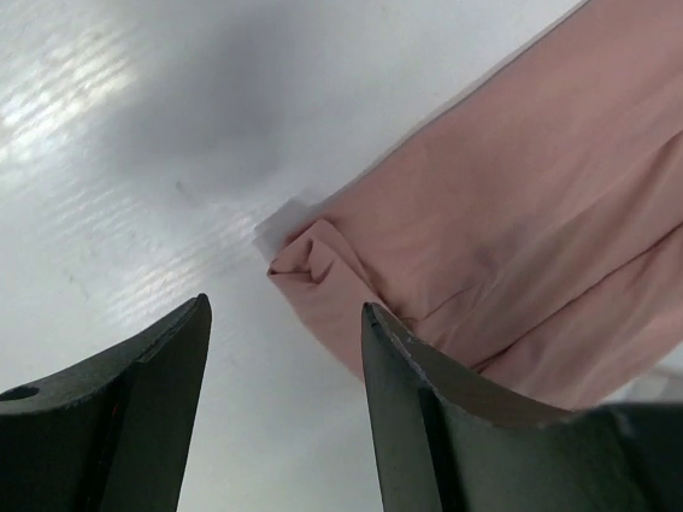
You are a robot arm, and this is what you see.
With respect to the fingers, the cloth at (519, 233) is located on the right.
For the fingertips to be even with the cloth, the arm must advance 9.8 cm.
